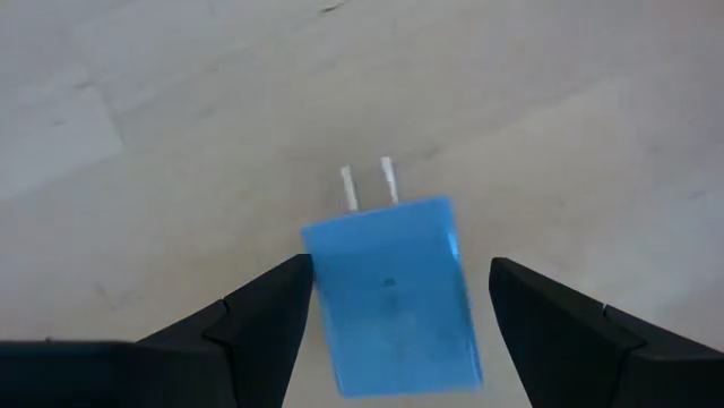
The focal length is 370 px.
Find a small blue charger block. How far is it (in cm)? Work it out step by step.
Location: (390, 302)
Edge pixels: (322, 315), (466, 289)
Apparent span = √((466 - 322)² + (315 - 289)²) = 146 px
Actual span ≈ 4.3 cm
Depth = focal length · actual span / apparent span = 370 · 4.3 / 146 = 10.9 cm
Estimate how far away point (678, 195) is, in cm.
15.1
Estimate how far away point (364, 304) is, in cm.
10.7
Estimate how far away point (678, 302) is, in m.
0.151
